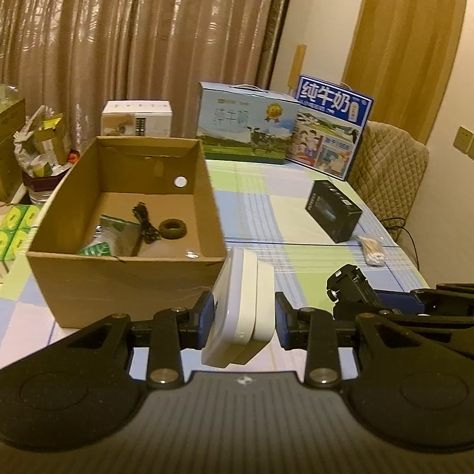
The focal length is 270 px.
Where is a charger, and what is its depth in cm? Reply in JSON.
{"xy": [240, 310], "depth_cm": 12.5}
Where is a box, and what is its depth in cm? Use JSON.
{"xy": [124, 277], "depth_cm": 24.3}
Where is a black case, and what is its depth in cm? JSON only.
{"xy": [333, 212], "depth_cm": 54.0}
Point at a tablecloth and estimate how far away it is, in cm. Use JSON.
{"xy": [262, 204], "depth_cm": 60.8}
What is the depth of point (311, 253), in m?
0.505
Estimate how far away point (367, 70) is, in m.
0.727
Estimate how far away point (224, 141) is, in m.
0.713
